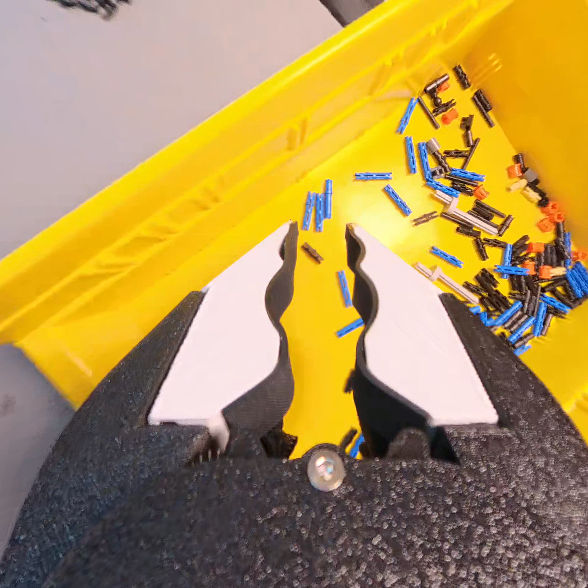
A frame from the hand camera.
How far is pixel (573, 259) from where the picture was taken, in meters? 0.206
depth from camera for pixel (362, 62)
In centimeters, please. 11.0
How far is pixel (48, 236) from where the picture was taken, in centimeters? 10.0
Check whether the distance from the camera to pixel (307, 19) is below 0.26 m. Yes
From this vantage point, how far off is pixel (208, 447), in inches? 2.6
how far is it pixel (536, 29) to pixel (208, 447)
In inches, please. 8.9
